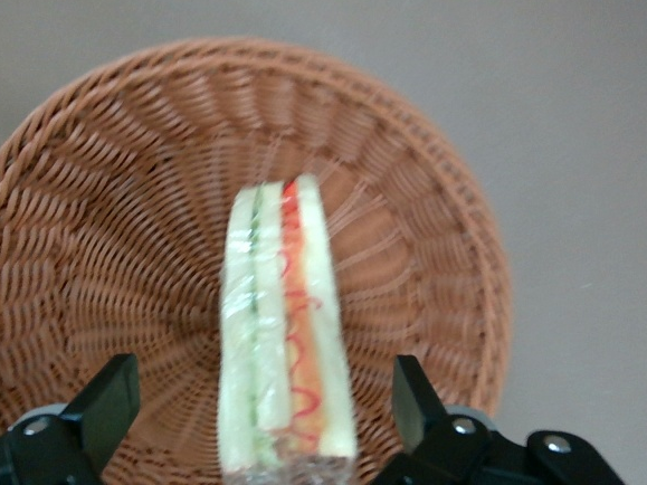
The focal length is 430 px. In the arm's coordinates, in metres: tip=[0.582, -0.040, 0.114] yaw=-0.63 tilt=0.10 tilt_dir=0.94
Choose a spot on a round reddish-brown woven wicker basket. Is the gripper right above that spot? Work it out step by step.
Round reddish-brown woven wicker basket: at (88, 247)
Spot straight below the gripper: (269, 361)
Offset right in the image ~ -0.114 m
Offset up in the image ~ 0.033 m
Image right, in the arm's axes = (cos(yaw), sin(yaw)) = (cos(-0.63), sin(-0.63)) = (0.808, -0.589)
Image up, in the arm's axes = (-sin(yaw), cos(yaw)) = (0.589, 0.808)
Move = offset right * image right + offset up * image up = -0.114 * (0.808, -0.589) + 0.033 * (0.589, 0.808) = (-0.073, 0.094) m
Target = tip + move = (0.582, -0.040) + (-0.073, 0.094) = (0.509, 0.054) m
Distance to move = sqrt((-0.073)**2 + 0.094**2) = 0.119 m
Lined up (within 0.02 m)? 0.119 >= 0.02, so no
